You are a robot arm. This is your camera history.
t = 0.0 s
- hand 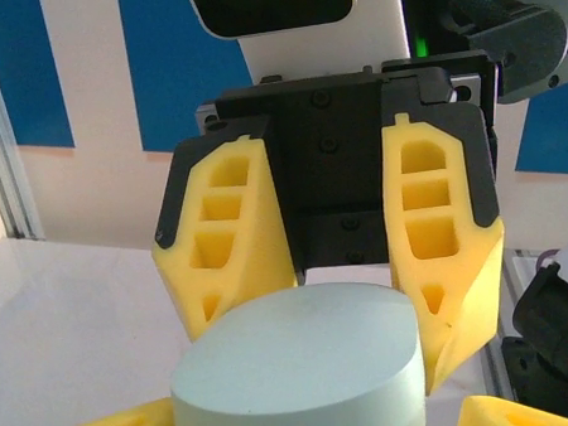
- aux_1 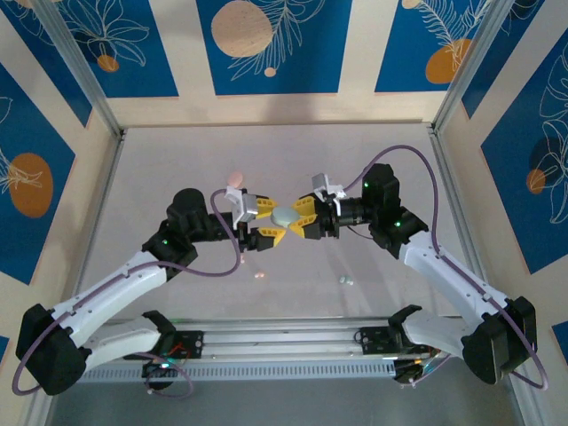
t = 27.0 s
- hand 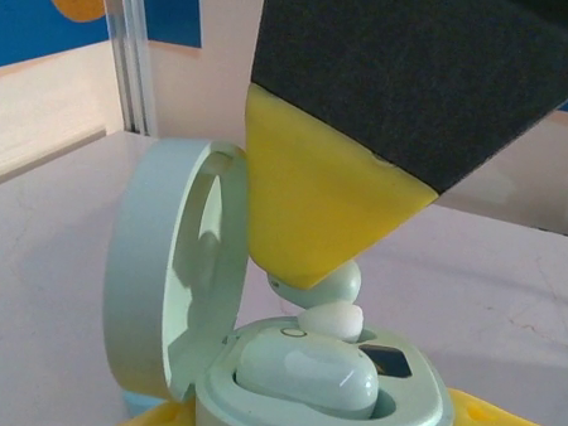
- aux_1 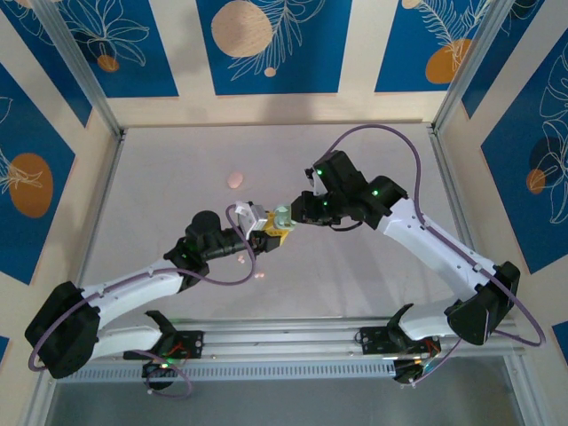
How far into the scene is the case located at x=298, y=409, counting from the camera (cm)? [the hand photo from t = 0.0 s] 6.2 centimeters
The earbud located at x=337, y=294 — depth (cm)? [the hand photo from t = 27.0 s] 10.0 centimeters
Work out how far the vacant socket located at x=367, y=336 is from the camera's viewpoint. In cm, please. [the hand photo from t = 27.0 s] 9.9 centimeters
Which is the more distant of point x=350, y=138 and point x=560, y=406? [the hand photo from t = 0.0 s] point x=560, y=406
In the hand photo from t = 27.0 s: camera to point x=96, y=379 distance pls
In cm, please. 37.6 centimeters
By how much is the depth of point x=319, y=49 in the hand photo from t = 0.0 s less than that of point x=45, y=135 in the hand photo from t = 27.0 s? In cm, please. 56.1 centimeters
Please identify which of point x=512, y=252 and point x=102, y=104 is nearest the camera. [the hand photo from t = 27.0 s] point x=512, y=252
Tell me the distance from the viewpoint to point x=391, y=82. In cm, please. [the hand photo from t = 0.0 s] 13.9 centimeters
